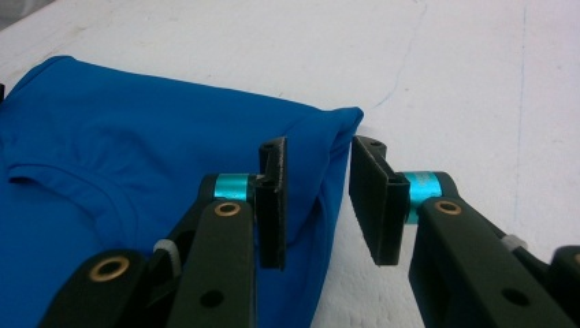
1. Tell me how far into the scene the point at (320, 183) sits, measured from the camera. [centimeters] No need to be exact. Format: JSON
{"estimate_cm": 14}
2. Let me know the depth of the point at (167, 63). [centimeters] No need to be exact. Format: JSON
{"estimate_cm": 29}
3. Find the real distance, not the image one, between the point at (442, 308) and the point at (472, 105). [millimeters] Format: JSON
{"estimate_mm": 151}
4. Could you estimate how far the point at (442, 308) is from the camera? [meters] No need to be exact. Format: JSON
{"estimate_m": 0.06}
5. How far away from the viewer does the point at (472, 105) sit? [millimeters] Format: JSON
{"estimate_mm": 175}
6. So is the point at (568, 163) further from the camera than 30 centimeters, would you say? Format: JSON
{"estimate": false}
